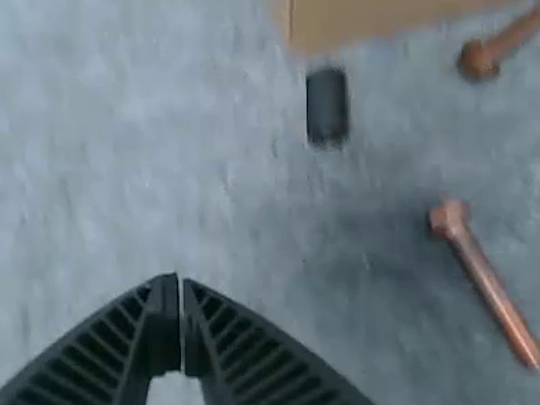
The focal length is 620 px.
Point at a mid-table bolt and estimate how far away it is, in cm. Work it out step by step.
Location: (489, 289)
Edge pixels: (440, 202), (527, 367)
Size in pixels = √((527 − 440)² + (367 − 202)²) = 187 px
Actual size ≈ 7.2 cm
Depth = focal length × actual size / size in pixels = 620 × 7.2 / 187 = 23.9 cm
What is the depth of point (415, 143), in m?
0.285
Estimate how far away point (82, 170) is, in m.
0.296
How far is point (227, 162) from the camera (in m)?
0.291
